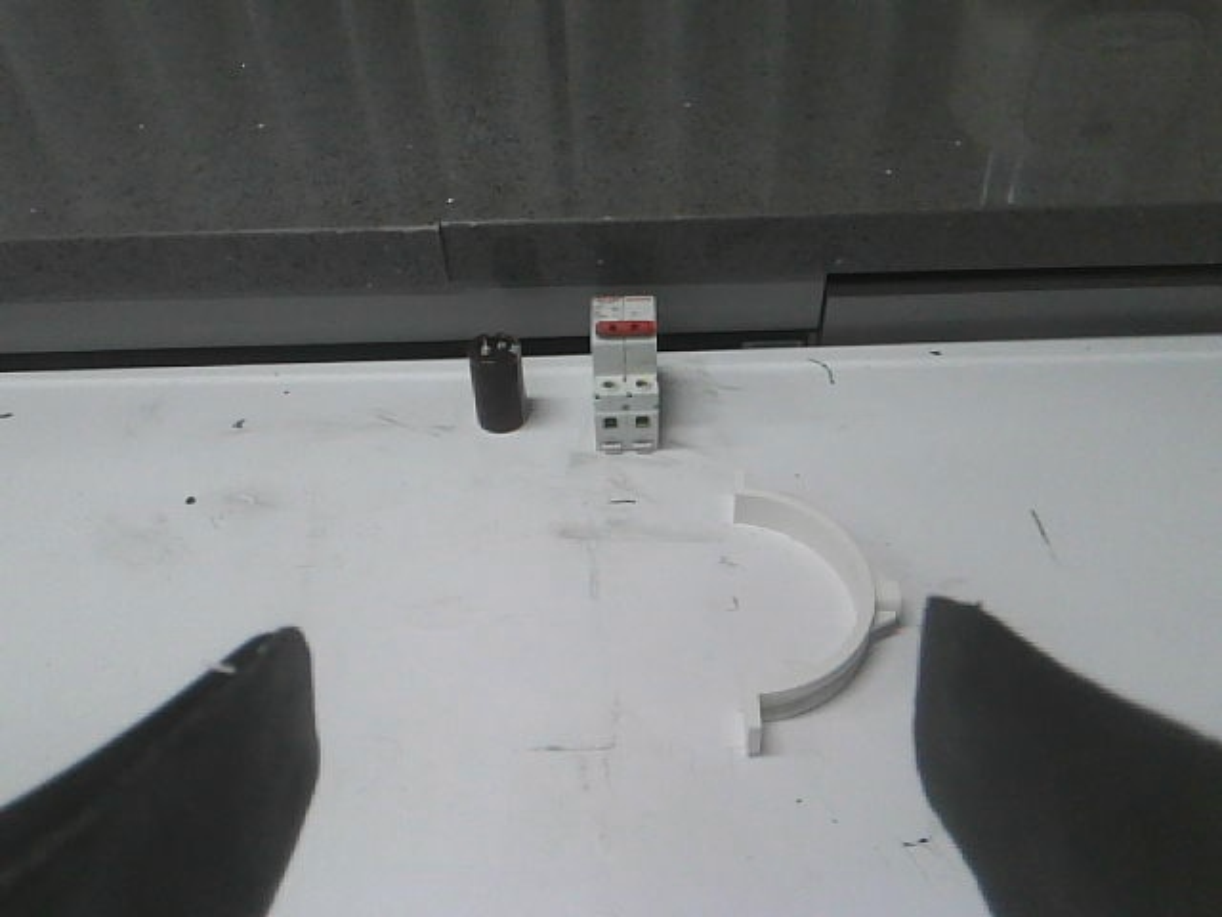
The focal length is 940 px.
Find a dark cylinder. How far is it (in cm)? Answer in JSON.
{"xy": [493, 354], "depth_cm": 51.1}
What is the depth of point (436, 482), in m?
0.51
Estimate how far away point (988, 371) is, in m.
0.57
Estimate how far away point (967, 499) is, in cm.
48.7
